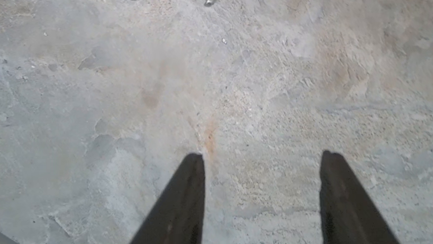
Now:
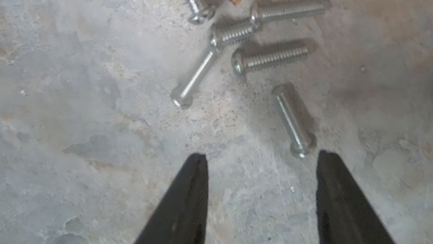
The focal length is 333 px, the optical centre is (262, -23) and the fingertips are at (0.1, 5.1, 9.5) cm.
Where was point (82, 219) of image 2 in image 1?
[104, 119]
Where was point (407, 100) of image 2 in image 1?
out of view
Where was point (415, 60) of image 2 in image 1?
out of view
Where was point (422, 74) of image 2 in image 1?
out of view
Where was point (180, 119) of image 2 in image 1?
[138, 15]
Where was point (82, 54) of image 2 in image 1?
out of view
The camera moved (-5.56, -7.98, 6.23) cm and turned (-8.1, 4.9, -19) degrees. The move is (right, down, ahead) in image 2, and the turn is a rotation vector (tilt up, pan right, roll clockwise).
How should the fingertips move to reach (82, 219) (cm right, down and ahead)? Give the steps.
In image 1: (104, 119)
Lens distortion: small
Without the rotation = (104, 119) rotated by (8.1, -4.9, 19) degrees = (44, 9)
Shift in y = 9 - 219 = -210 px
Pixels from centre = 9 - (-23) = 32 px
Depth = (focal length · move down - pixels from centre · move ahead) / shift = (333 · (-7.98) - 32 · 6.23) / (-210) = (-2657.34 - 199.36) / (-210) = -2856.7 / (-210) = 13.6 cm
Right of the camera ≈ -7.3 cm
Down from the camera ≈ 9.2 cm
Offset = (right, down, depth) - fingertips = (-7.3, 9.2, 13.6) - (0.1, 5.1, 9.5) = (-7.4, 4.1, 4.1) cm
Is that point where the fingertips would close? no
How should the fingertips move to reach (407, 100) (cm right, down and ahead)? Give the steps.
In image 1: out of view, so can't triangulate
Depth by eye ≈ 11.3 cm
Right of the camera ≈ 4.9 cm
Down from the camera ≈ 3.9 cm
Offset = (right, down, depth) - fingertips = (4.9, 3.9, 11.3) - (0.1, 5.1, 9.5) = (4.8, -1.2, 1.8) cm
Is that point where the fingertips would close? no
